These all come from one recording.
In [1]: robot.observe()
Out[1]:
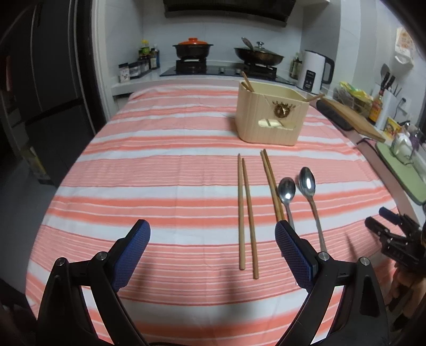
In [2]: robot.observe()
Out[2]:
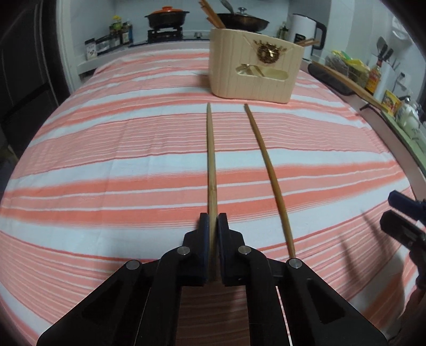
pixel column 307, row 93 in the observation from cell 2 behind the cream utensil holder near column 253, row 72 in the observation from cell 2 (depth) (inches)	4.2
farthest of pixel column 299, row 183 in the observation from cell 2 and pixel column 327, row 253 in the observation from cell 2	pixel column 299, row 183 in the observation from cell 2
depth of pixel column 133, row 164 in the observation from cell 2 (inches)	6.3
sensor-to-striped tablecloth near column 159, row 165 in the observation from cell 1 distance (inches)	12.2
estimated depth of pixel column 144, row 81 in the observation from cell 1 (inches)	26.0
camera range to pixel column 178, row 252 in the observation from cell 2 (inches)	3.0
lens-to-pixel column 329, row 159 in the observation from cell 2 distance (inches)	7.3
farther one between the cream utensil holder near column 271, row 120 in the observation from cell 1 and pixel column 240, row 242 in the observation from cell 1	cream utensil holder near column 271, row 120 in the observation from cell 1
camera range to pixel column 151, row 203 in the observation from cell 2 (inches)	5.3
